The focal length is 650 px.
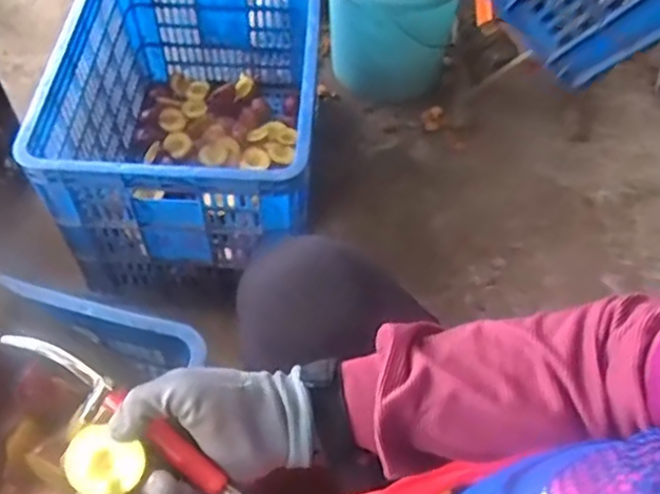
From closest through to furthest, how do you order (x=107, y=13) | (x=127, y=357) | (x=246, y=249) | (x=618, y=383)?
1. (x=618, y=383)
2. (x=127, y=357)
3. (x=246, y=249)
4. (x=107, y=13)

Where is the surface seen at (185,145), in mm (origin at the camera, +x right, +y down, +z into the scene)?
(-264, -184, 1209)

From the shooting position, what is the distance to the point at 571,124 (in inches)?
50.72

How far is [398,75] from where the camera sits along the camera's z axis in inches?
52.88

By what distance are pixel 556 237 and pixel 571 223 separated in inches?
1.93

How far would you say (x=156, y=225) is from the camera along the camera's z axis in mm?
912

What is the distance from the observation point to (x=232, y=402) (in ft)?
1.301

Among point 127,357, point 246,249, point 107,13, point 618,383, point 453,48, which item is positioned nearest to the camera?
point 618,383

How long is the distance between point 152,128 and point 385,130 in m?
0.459

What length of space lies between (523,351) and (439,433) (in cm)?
7.2

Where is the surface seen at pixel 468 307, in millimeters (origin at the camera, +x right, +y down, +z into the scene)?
(229, 101, 1079)

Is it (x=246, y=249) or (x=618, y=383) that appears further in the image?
(x=246, y=249)

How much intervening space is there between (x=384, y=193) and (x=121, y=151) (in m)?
0.489

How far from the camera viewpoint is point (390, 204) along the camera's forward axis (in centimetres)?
122.3

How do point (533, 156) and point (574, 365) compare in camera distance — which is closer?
point (574, 365)

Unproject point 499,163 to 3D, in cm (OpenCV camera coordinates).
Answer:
(32.2, -15.7, 126.4)

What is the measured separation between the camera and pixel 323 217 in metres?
1.242

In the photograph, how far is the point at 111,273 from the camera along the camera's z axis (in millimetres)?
1001

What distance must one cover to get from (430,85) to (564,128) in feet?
0.910

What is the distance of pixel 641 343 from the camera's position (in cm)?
34.4

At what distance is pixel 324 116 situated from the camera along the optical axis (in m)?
1.355

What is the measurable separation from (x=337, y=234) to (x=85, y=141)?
0.457 metres

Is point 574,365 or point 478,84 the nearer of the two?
point 574,365
